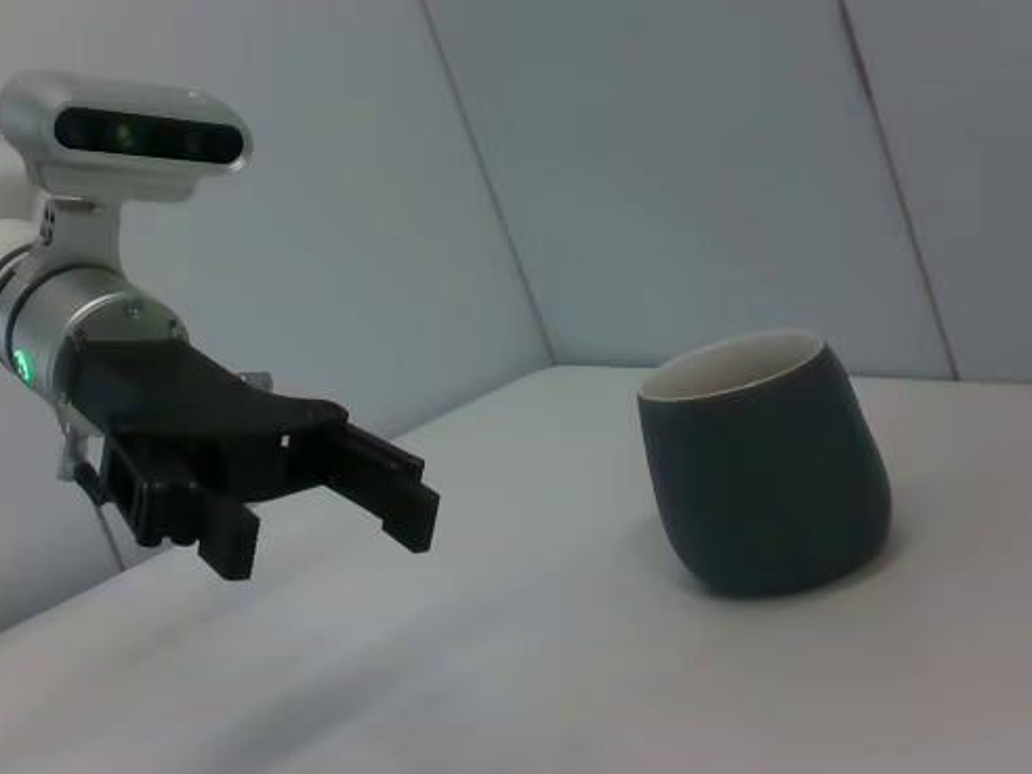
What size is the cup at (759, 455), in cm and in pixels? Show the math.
Real size: about 11.9 cm
Edges: (722, 341), (804, 589)
Apparent size = sqrt((804 - 722)^2 + (589 - 341)^2) = 261 px
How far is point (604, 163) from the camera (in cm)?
86.6
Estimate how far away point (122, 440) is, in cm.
43.7
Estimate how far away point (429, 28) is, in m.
0.994
